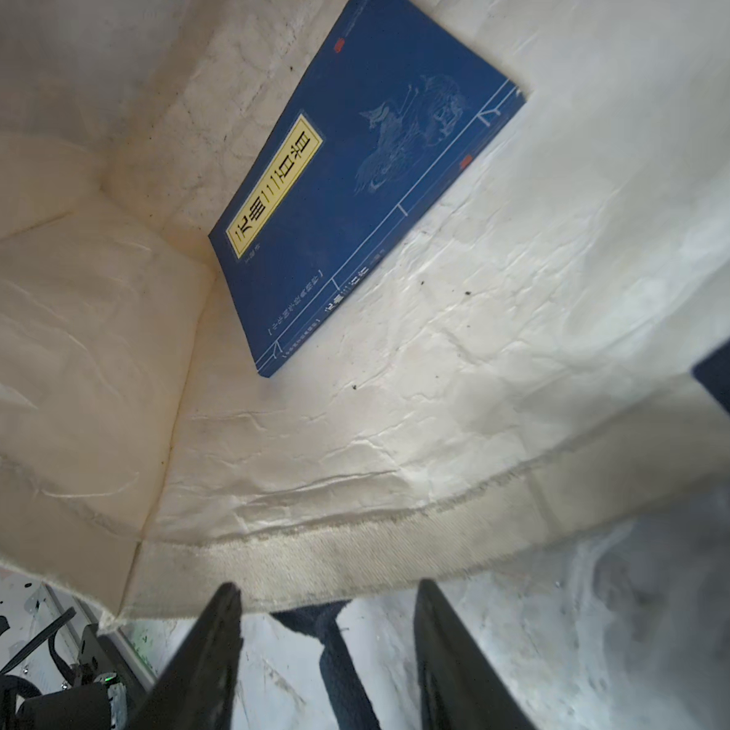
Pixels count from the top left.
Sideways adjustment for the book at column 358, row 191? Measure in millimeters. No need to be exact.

13 right

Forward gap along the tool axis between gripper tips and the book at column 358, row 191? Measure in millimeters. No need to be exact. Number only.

148

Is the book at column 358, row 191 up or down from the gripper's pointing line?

up

